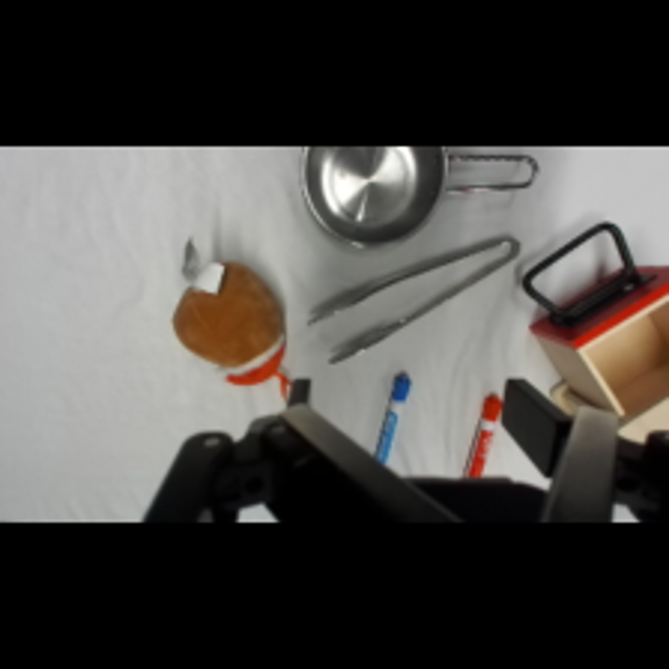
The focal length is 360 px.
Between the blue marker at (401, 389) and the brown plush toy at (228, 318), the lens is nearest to the brown plush toy.
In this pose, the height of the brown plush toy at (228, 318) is 78mm.
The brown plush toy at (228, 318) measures 110mm across.
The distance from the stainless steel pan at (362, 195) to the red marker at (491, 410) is 293mm.
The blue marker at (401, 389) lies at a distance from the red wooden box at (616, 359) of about 255mm.
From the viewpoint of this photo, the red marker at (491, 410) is 439mm away.
